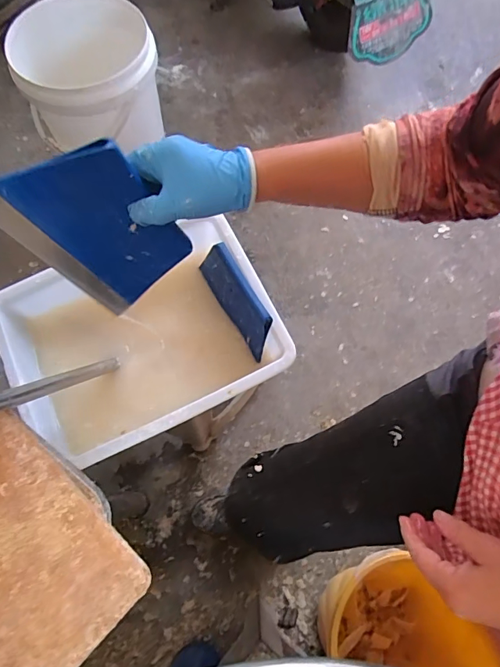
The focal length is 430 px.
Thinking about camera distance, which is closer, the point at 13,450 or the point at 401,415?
the point at 13,450

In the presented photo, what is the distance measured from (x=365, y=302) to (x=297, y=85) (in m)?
0.72

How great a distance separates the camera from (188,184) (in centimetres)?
37.8

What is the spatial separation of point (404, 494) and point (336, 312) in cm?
65.9

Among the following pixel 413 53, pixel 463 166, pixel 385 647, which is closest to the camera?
pixel 463 166

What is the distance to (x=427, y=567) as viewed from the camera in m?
0.36

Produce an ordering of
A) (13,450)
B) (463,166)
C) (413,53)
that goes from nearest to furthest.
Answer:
(463,166) < (13,450) < (413,53)

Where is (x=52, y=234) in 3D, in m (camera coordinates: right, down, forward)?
(-0.181, -0.090, 0.399)

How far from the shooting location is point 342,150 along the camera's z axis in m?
0.40

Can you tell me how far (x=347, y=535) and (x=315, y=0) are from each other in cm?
130.7

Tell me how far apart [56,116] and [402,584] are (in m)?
1.15

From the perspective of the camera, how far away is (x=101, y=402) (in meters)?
0.61

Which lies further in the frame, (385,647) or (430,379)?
(385,647)

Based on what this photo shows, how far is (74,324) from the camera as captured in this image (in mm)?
659

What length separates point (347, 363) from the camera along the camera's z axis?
100.5 centimetres

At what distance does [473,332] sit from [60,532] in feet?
3.16

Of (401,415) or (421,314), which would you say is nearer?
(401,415)

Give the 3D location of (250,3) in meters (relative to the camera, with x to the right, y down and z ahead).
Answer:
(0.000, -1.031, 1.385)

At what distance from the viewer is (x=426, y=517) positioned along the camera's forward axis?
0.42 m

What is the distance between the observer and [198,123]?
1304 millimetres

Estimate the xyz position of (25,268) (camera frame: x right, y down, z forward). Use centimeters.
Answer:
(-59.0, -16.9, 114.2)

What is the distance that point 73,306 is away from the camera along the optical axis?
0.66 meters

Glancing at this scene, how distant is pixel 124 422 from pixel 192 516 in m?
0.36
